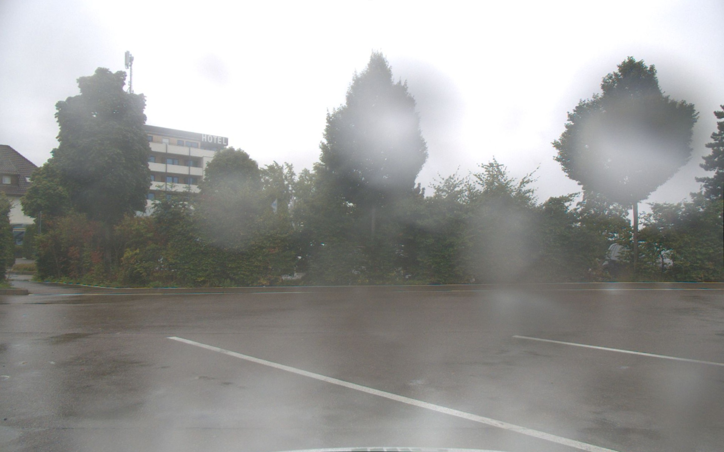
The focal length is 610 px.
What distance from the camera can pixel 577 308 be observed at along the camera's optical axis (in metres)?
11.5

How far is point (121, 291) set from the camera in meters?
16.6

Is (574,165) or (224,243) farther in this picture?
(574,165)

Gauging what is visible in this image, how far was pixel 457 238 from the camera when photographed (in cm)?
1744

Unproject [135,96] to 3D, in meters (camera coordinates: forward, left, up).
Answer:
(21.68, 8.26, 4.29)

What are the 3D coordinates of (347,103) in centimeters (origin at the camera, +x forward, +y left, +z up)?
(1847, 63, 344)

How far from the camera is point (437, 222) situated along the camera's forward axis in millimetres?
17237

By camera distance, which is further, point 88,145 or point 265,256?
point 88,145

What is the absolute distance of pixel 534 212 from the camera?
1755 cm

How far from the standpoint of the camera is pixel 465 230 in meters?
17.5

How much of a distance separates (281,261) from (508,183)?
714cm

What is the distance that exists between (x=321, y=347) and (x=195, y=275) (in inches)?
411

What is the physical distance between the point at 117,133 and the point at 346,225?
8.65m

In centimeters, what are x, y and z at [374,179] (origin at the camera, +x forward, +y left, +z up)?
(1736, -18, 116)

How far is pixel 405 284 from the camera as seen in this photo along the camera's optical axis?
17401 millimetres

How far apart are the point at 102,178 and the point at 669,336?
1767cm

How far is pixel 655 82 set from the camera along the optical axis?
17.9 m

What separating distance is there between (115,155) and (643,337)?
17065 mm

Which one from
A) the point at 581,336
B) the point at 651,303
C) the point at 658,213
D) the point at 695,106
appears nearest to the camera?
the point at 581,336

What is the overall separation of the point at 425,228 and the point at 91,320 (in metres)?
9.64

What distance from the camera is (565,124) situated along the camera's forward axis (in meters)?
18.9

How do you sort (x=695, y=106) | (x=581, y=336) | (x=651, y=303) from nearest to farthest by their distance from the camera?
(x=581, y=336), (x=651, y=303), (x=695, y=106)
